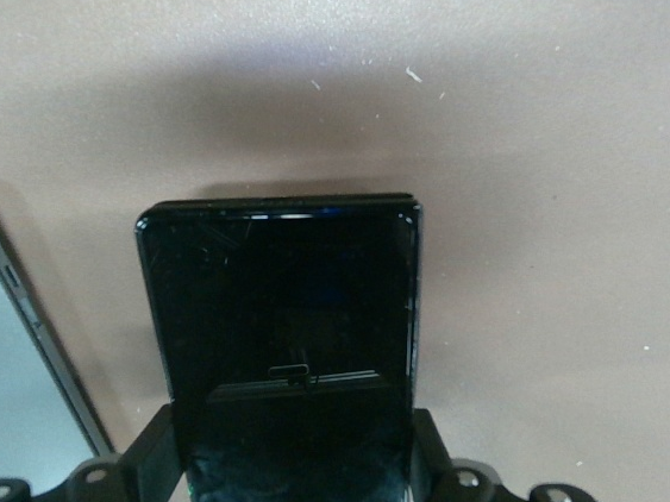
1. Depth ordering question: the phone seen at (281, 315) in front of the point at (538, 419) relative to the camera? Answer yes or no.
yes
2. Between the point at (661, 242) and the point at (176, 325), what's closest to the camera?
The point at (176, 325) is nearer the lens.
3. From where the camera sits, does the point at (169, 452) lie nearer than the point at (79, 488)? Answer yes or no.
no
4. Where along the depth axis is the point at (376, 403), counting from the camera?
The point at (376, 403) sits about 133 mm away.
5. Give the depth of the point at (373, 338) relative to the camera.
The depth is 126 mm.
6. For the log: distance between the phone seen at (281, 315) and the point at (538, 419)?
I'd say 128 mm.
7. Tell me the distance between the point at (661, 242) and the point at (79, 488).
My estimate is 188 mm.
